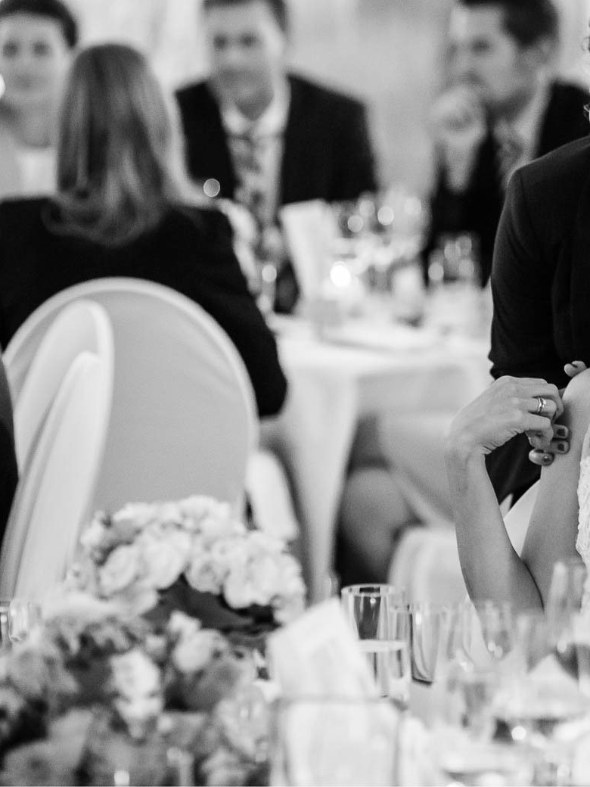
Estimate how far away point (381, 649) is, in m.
3.812
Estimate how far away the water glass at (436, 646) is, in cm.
370.4
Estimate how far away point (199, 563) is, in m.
3.540
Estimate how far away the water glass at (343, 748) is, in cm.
296.8
